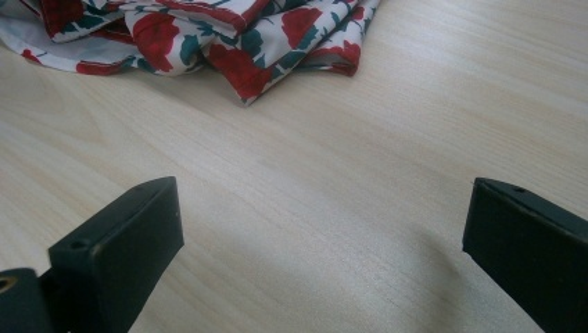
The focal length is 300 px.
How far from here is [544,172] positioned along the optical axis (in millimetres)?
121

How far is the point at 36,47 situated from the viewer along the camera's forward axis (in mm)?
164

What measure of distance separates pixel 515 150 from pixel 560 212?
0.244 feet

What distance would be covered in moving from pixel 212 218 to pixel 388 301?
68mm

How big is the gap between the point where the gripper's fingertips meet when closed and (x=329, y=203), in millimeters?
10

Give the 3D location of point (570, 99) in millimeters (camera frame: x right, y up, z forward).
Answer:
(130, 32, 141)

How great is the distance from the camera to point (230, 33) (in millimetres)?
127

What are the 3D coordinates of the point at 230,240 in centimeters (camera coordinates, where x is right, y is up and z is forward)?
(-2.3, -2.7, 10.9)

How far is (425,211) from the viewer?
11.3 cm

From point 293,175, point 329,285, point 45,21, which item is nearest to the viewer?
point 329,285

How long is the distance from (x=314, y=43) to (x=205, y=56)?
5.2 centimetres

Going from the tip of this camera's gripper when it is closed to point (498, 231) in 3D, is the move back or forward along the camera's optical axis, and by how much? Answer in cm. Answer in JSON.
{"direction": "back", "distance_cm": 3.9}

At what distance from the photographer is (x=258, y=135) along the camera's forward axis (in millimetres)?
134

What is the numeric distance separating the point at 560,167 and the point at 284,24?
0.132 metres

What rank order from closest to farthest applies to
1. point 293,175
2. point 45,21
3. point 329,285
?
point 329,285 < point 293,175 < point 45,21

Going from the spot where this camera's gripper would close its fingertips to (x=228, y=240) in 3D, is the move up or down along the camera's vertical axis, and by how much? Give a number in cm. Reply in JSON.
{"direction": "down", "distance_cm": 2.0}

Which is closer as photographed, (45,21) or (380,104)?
(380,104)

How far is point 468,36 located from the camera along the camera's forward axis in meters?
0.165

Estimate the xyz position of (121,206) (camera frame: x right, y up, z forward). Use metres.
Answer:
(-0.039, -0.009, 0.069)

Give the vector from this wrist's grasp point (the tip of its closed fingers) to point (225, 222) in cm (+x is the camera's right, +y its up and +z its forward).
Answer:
(-3.4, -1.4, 0.1)

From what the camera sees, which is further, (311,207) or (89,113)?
(89,113)

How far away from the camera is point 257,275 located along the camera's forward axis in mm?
103

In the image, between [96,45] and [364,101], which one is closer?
[364,101]

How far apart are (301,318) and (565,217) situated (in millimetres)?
74

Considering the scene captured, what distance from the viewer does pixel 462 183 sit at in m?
0.119

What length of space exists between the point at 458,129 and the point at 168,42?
5.31 inches

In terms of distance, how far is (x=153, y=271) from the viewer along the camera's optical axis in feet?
0.238
